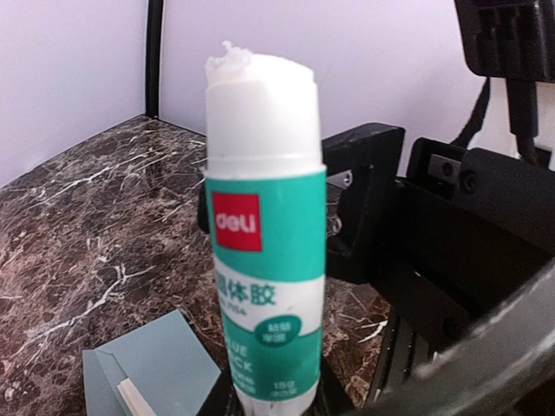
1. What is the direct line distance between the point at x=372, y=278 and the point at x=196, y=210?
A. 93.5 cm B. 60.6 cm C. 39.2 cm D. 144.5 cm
C
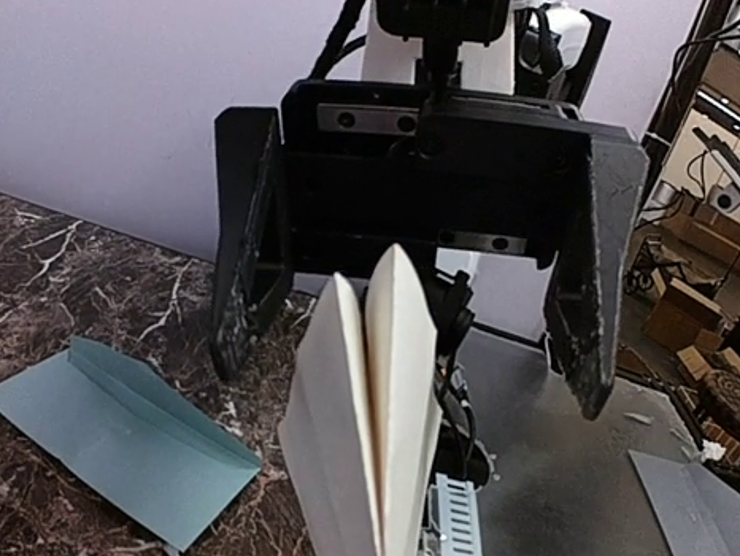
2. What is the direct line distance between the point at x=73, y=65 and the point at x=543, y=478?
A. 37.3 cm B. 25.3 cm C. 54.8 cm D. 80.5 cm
D
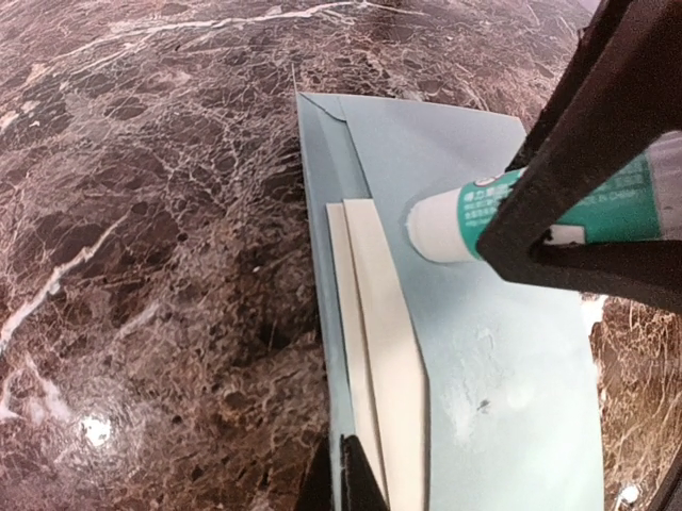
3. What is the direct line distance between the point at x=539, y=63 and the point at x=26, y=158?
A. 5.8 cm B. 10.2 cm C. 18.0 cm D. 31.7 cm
D
